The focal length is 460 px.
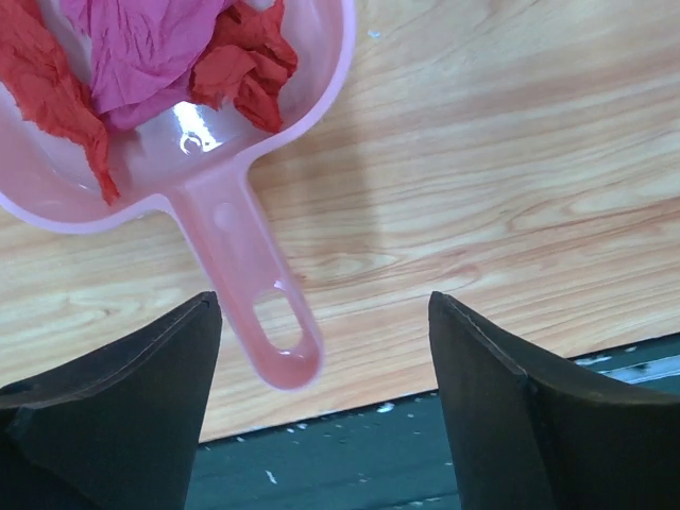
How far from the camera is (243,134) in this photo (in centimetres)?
17.6

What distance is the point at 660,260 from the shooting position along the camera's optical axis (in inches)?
8.09

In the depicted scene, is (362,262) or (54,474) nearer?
(54,474)

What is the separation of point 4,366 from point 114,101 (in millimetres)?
141

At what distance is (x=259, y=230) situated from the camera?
6.55 inches

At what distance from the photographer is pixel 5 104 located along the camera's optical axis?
0.167 m

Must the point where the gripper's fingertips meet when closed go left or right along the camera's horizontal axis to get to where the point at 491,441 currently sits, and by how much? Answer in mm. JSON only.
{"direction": "right", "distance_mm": 42}

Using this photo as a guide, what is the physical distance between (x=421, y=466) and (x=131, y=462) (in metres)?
0.187

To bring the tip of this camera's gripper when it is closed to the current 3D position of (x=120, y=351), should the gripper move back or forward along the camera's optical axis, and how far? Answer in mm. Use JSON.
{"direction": "back", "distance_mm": 54}

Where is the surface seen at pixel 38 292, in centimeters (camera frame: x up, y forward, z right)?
(-1.7, 19.5, -13.3)

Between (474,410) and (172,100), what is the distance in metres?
0.138

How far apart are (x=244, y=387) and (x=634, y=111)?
0.205 m

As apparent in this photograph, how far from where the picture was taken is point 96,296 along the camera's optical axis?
197mm

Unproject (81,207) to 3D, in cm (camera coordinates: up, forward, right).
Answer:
(1.9, 17.5, -10.2)

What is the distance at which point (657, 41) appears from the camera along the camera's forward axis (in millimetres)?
173

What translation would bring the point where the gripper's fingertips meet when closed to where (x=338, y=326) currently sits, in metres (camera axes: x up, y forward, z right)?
(-0.016, 0.060, 0.010)

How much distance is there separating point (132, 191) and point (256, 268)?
0.062 metres

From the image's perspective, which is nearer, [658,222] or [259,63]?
[259,63]

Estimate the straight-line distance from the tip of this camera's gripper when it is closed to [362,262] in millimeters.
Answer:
55

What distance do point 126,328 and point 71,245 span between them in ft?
0.143

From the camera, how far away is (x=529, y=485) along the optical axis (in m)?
0.078

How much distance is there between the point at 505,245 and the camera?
199 millimetres

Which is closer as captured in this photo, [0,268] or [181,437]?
[181,437]

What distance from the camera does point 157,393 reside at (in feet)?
0.310

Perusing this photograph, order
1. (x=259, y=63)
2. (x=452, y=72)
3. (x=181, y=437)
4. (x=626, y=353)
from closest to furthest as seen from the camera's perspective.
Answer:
(x=181, y=437) → (x=259, y=63) → (x=452, y=72) → (x=626, y=353)

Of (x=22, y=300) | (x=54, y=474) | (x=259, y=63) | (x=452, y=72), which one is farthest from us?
(x=22, y=300)

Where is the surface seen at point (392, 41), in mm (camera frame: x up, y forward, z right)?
(79, 168, 19)
